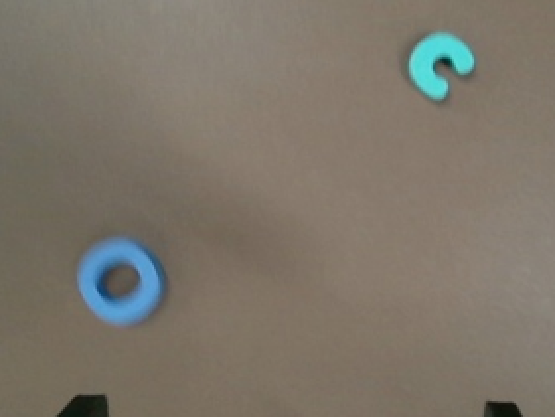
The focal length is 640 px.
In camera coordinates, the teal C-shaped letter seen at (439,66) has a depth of 25.4 cm.
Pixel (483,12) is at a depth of 25.2 cm.
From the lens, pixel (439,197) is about 25.8 cm away.
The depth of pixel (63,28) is 26.6 cm.
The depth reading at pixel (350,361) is 26.6 cm.
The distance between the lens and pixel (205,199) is 26.6 cm.
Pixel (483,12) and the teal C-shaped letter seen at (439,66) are 2.9 cm apart.
